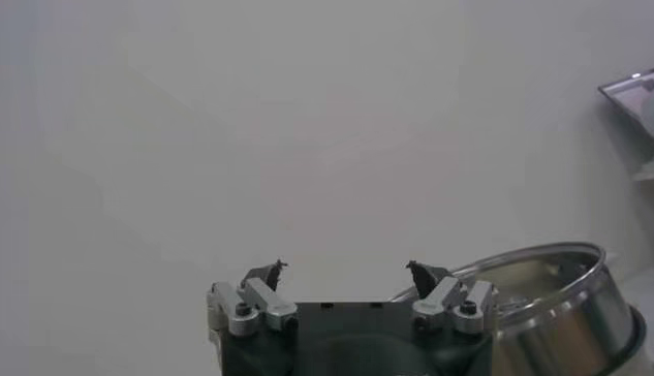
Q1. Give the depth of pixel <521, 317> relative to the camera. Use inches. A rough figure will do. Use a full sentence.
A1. Along the camera's viewing axis, pixel <521, 317> is 11 inches out.

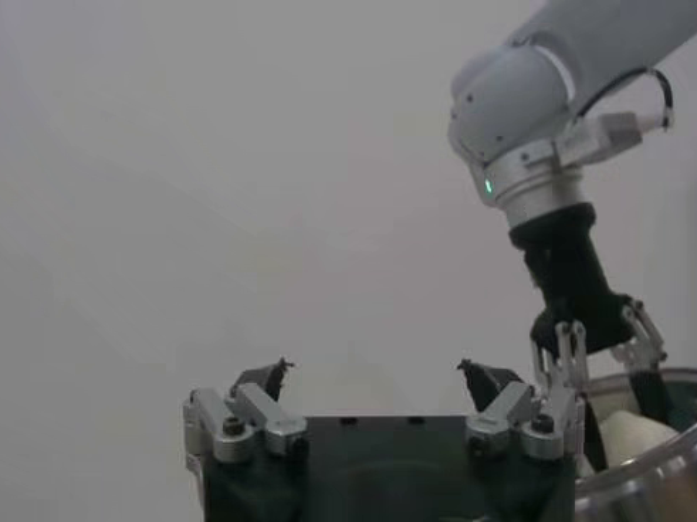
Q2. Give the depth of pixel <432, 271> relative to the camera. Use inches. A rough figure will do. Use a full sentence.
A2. Along the camera's viewing axis, pixel <432, 271> is 30 inches out.

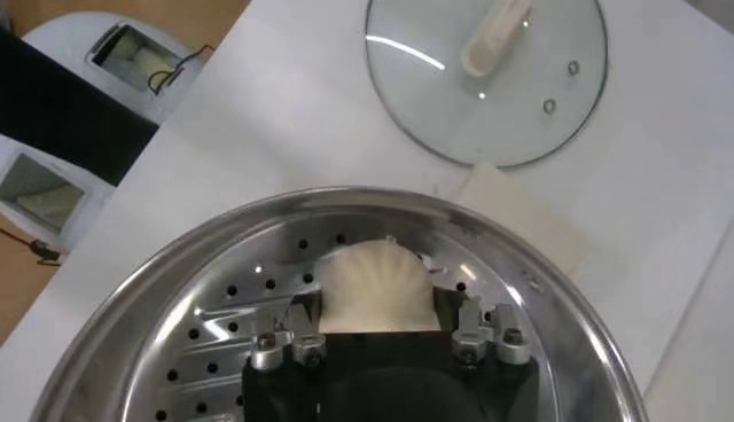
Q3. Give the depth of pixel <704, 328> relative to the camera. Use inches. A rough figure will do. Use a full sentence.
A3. Along the camera's viewing axis, pixel <704, 328> is 17 inches out.

